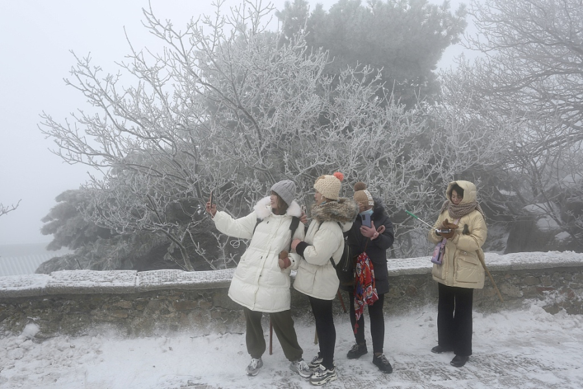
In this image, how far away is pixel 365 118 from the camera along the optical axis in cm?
638

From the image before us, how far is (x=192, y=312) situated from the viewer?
3.44 meters

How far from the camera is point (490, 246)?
820 cm

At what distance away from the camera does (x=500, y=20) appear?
306 inches

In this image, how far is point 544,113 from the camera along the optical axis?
718 centimetres

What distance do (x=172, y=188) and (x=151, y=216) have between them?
70 cm

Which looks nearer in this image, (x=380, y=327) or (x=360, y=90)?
(x=380, y=327)

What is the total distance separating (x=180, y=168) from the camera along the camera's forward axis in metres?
4.94

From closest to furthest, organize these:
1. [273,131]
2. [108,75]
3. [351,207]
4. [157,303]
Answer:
[351,207] < [157,303] < [108,75] < [273,131]

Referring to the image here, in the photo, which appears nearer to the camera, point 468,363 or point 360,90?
point 468,363

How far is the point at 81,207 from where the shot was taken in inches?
272

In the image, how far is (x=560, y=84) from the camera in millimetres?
7539

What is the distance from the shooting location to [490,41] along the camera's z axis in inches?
318

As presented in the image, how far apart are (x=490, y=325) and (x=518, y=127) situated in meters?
4.28

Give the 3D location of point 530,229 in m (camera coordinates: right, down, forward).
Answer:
(4.88, 0.71, 7.83)

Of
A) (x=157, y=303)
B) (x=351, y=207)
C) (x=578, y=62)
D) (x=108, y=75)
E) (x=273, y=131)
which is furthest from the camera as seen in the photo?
(x=578, y=62)

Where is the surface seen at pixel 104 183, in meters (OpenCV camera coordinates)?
(-2.82, -0.16, 5.79)

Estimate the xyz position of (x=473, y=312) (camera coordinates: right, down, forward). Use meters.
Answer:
(1.88, 1.23, 3.98)

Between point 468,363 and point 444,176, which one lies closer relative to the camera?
point 468,363

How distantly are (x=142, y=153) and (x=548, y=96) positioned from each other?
7347 millimetres

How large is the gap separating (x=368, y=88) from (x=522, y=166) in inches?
128

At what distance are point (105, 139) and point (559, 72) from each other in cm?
799

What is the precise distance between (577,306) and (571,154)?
391cm
